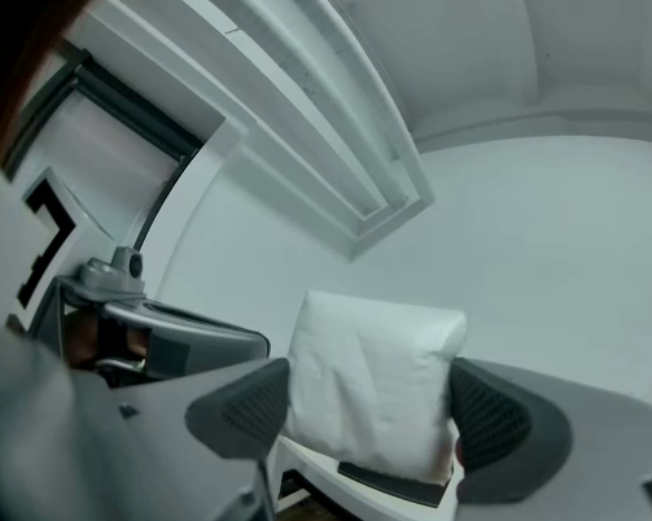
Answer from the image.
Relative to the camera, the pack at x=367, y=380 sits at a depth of 7.1 cm.
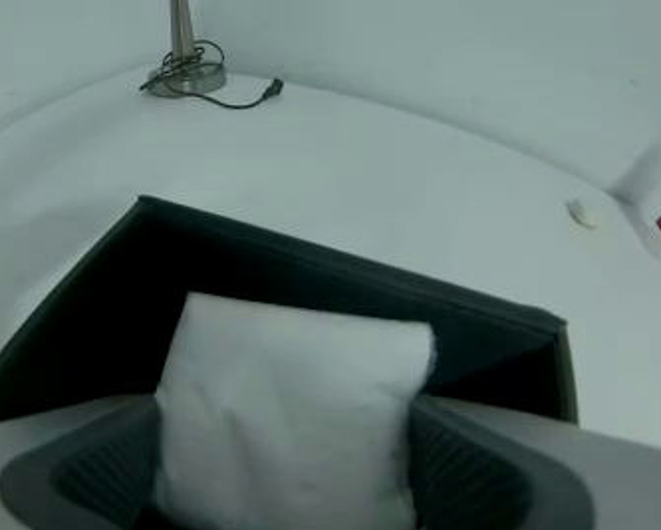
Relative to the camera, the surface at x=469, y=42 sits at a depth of 38.5 cm.
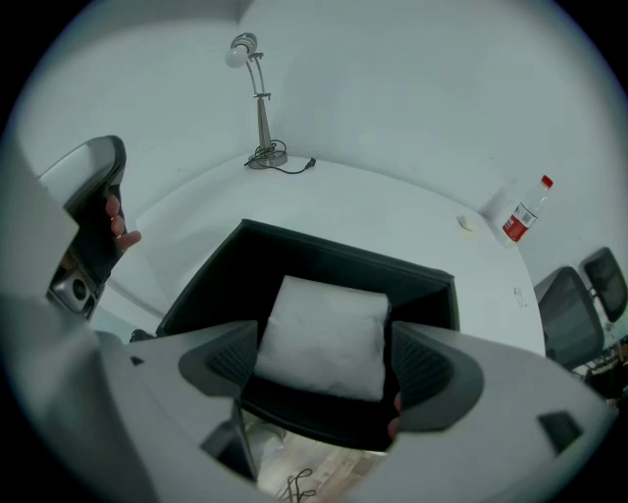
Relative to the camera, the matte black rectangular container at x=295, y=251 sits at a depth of 13.4 cm.
